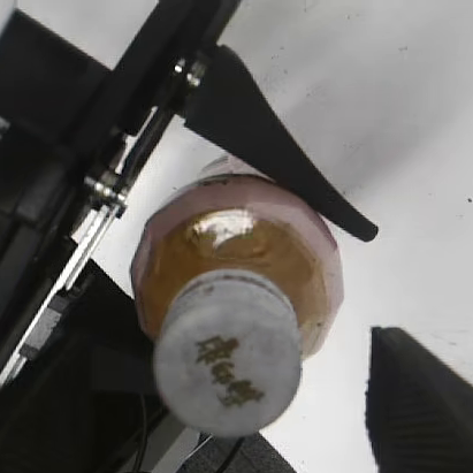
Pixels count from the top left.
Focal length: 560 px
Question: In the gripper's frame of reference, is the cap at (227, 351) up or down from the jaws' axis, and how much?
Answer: 0.010 m up

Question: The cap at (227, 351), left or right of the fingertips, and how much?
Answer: 0.001 m left

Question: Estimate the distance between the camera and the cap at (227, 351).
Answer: around 0.111 m

